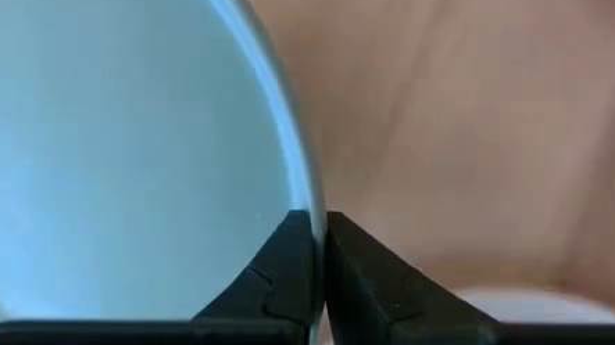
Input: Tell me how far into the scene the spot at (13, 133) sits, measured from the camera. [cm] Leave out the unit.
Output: 13.4
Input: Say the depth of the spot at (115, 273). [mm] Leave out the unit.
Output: 138
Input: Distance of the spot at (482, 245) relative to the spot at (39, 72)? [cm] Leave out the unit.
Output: 16.5
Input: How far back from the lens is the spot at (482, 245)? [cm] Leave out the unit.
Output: 17.9
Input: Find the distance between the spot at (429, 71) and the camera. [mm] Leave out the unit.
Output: 168
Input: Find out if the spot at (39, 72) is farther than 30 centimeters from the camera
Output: no
